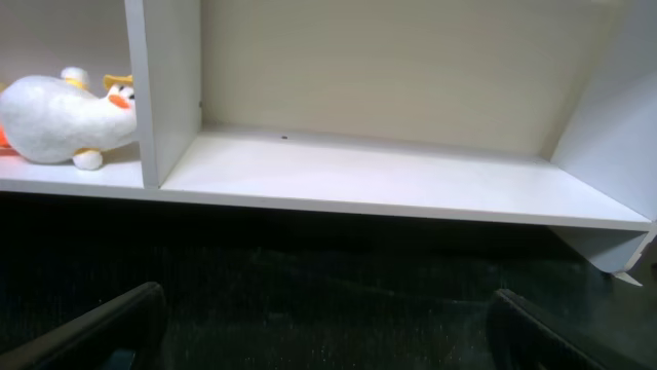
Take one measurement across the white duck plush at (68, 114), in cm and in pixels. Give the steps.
True size: about 8.3 cm
Endpoints: (68, 68), (68, 159)
Size in the image = 159 - 68 = 91 px
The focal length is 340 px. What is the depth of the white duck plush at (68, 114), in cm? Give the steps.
Distance = focal length * true size / size in the image = 340 * 8.3 / 91 = 31.0 cm
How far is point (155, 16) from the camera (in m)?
0.264
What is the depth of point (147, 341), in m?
0.086
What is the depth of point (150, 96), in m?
0.264
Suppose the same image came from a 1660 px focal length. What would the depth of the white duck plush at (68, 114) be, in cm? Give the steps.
Distance = focal length * true size / size in the image = 1660 * 8.3 / 91 = 151.4 cm
